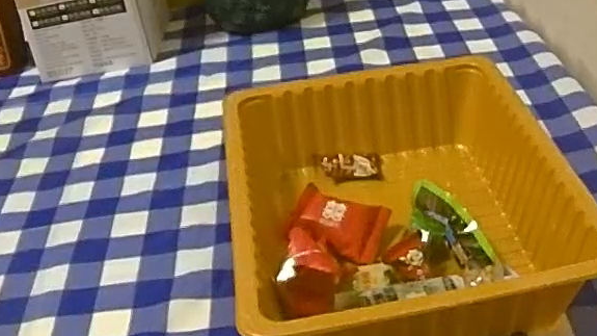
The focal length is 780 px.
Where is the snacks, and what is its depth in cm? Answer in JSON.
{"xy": [342, 220], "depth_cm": 52.0}
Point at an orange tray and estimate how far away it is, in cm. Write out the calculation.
Position in the image: (555, 163)
Opposite edges: (231, 244), (588, 189)
Apparent size = √((588 − 231)² + (244 − 189)²) = 361 px
True size ≈ 21.8 cm
Depth = focal length × true size / apparent size = 780 × 21.8 / 361 = 47.1 cm
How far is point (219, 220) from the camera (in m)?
0.586
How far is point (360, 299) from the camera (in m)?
0.459
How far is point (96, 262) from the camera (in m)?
0.561
